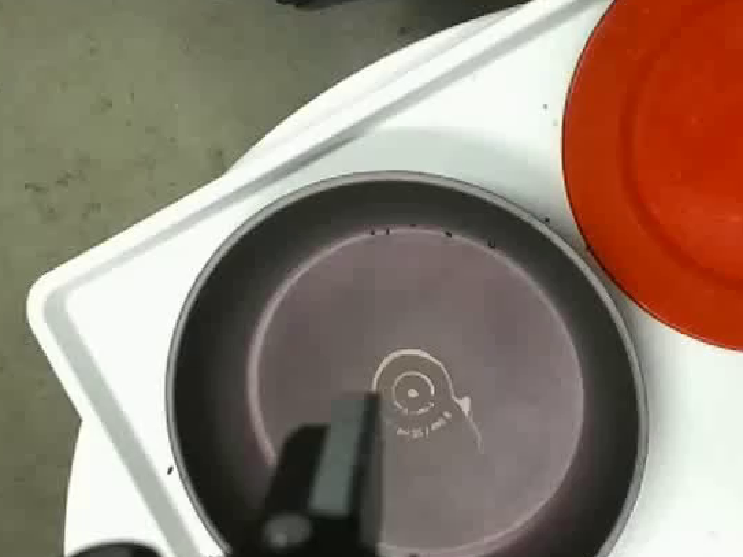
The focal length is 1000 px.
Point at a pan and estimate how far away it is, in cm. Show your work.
Pixel: (392, 286)
Opposite edges: (177, 326), (644, 435)
Apparent size = sqrt((644 - 177)^2 + (435 - 326)^2) = 480 px
Real size ≈ 30.4 cm
Distance from the camera = focal length * real size / apparent size = 1000 * 30.4 / 480 = 63.3 cm
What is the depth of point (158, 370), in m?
0.72
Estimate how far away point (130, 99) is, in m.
1.54
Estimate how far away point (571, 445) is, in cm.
66.6
